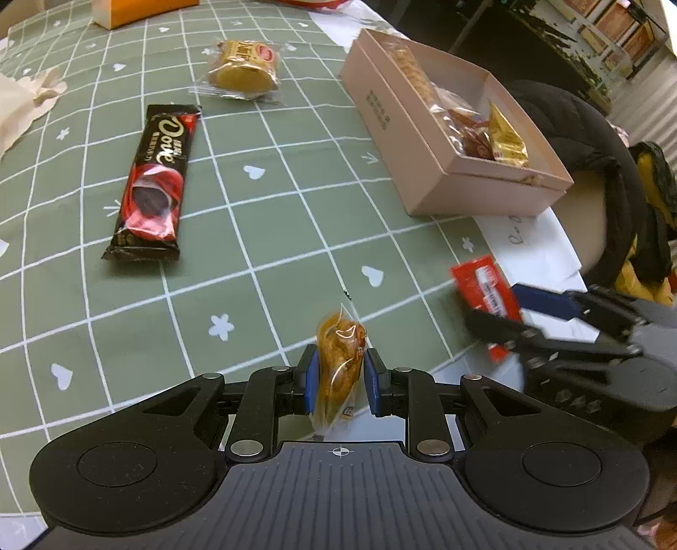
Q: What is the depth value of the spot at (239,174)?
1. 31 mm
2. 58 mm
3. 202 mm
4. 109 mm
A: 3.
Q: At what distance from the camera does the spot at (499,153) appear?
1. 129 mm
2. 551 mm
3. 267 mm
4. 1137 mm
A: 3.
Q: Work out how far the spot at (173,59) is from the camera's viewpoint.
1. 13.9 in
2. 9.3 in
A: 2.
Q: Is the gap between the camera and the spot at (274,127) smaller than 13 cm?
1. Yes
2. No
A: 2.
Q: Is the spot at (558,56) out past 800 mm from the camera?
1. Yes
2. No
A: 1.
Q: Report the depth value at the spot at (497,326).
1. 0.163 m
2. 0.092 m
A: 1.
